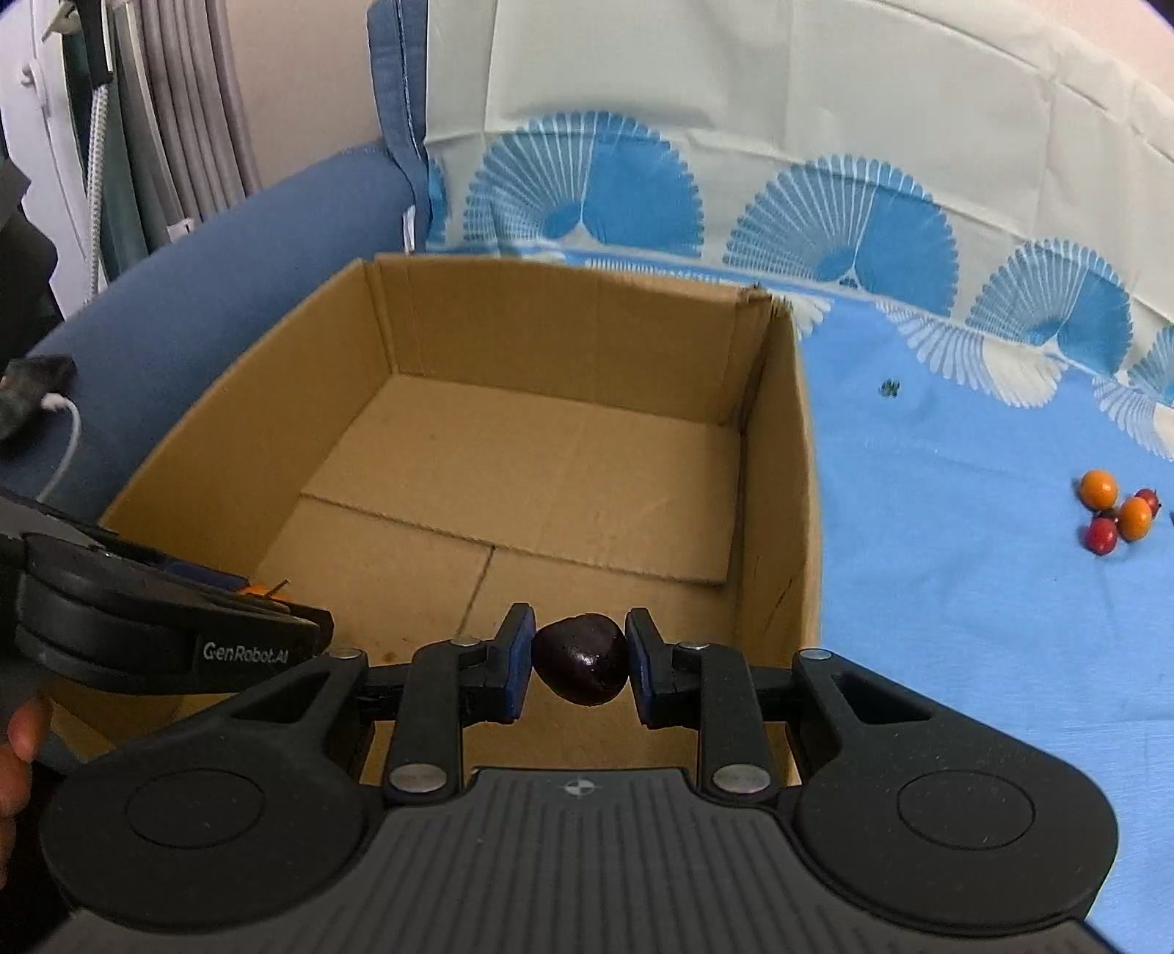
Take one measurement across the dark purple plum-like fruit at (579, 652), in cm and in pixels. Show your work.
Actual span ≈ 2.2 cm
Edges: (571, 617), (592, 707)
Span in the image = √((592 − 571)² + (707 − 617)²) = 92 px
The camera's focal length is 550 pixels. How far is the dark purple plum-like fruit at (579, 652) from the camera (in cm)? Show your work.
Distance = focal length × actual span / span in the image = 550 × 2.2 / 92 = 13.2 cm
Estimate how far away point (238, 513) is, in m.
0.268
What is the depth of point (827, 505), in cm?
35.0
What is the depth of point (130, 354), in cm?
26.3
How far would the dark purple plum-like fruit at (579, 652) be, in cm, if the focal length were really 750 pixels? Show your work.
Distance = focal length × actual span / span in the image = 750 × 2.2 / 92 = 17.9 cm
